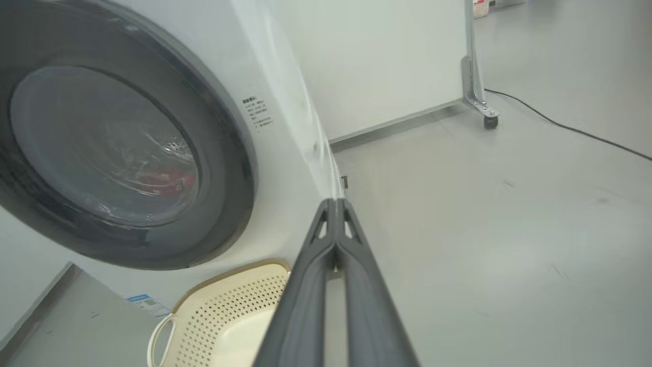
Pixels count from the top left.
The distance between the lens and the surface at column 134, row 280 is 53.8 cm.
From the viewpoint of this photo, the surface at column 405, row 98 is 93.4 cm away.
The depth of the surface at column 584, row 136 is 65.9 cm.
